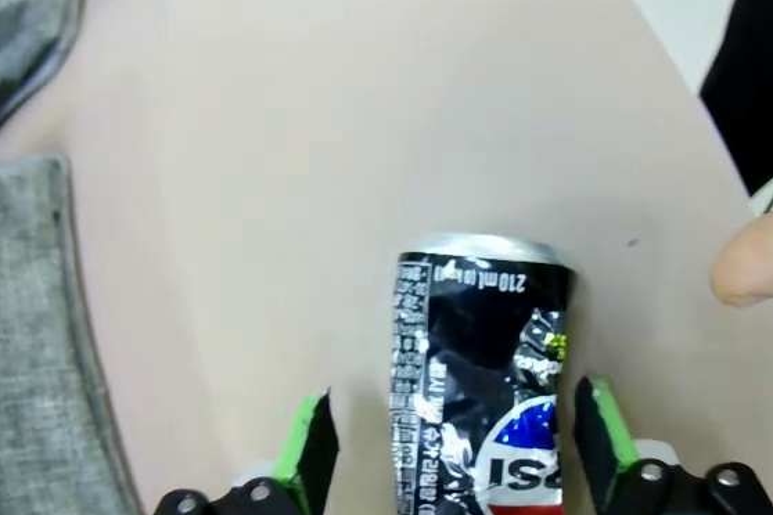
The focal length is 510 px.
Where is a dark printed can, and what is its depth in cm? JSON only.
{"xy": [480, 303], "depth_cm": 11.9}
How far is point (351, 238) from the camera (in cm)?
18.0
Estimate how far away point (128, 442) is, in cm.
19.4
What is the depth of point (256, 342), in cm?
18.4
